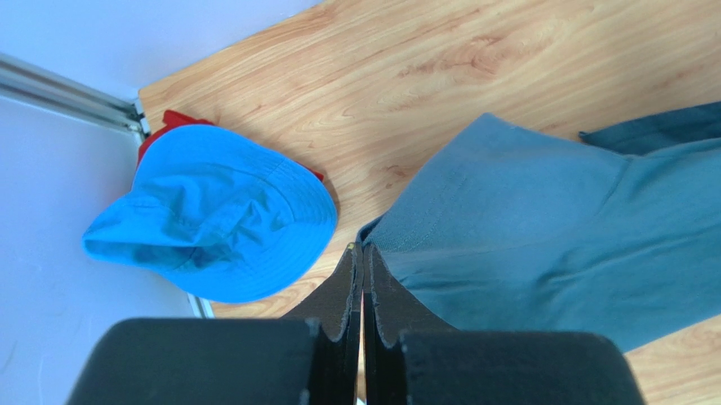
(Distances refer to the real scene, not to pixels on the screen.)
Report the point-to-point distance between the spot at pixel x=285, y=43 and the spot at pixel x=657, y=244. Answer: Around 49.7 centimeters
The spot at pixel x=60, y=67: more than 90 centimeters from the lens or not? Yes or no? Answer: No
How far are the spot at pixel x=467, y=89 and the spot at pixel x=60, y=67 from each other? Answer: Around 47.0 centimeters
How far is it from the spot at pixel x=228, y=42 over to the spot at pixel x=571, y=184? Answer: Around 45.1 centimeters
